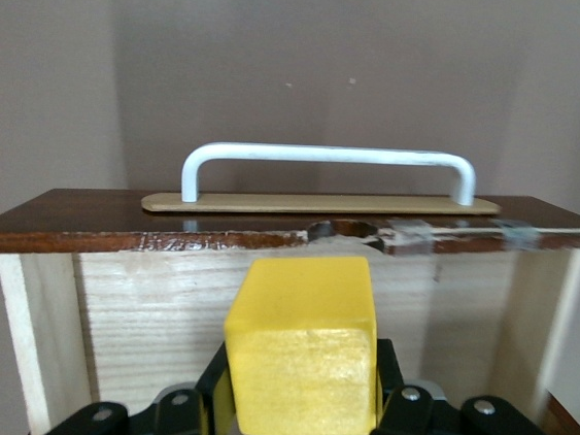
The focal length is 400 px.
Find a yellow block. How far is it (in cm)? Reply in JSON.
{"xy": [300, 343], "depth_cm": 13.1}
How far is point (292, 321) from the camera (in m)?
0.132
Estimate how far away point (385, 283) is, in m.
0.283
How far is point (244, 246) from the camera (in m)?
0.183
